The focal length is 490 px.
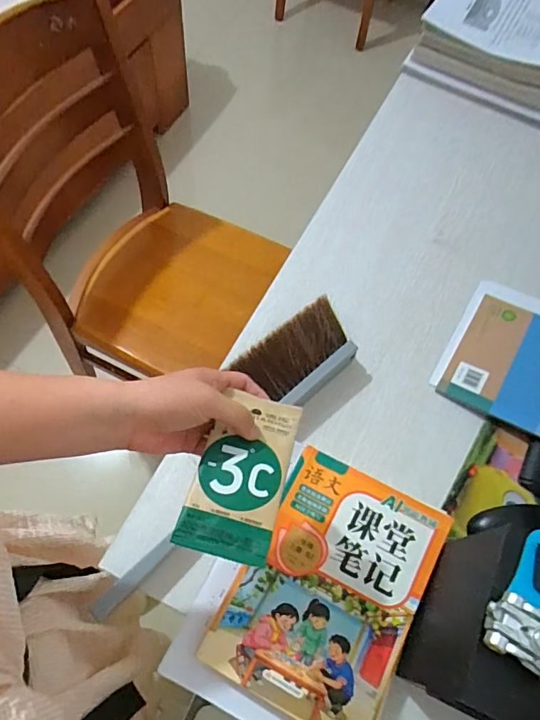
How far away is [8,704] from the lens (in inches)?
9.26

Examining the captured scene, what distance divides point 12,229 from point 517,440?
2.865 ft

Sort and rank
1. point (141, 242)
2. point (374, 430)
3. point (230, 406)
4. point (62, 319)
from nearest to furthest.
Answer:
point (230, 406) → point (374, 430) → point (62, 319) → point (141, 242)

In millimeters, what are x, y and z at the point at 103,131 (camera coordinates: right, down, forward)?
(-334, -451, 1034)

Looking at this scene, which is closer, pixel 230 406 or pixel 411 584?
pixel 230 406

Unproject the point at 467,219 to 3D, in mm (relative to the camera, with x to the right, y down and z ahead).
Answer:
(317, -220, 812)

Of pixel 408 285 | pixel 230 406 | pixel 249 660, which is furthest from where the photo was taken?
pixel 408 285

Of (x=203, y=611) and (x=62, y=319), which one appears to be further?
(x=62, y=319)

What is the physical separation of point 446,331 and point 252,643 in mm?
488

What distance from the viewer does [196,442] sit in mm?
408

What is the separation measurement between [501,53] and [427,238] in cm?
37.4

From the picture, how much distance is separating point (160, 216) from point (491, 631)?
110.8cm

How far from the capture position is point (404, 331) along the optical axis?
704 millimetres

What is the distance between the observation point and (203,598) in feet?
1.682

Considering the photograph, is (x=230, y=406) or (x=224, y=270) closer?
(x=230, y=406)

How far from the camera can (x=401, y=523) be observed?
1.757ft

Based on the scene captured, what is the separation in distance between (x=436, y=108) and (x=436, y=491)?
68.5 centimetres

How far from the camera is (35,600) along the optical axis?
39.1cm

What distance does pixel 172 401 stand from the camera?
0.363 m

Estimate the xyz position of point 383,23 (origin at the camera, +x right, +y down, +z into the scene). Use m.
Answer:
(0.465, -1.364, 2.174)

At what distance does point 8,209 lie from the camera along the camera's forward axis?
865mm

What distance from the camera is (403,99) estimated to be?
924mm

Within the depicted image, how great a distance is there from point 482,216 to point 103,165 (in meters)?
0.746
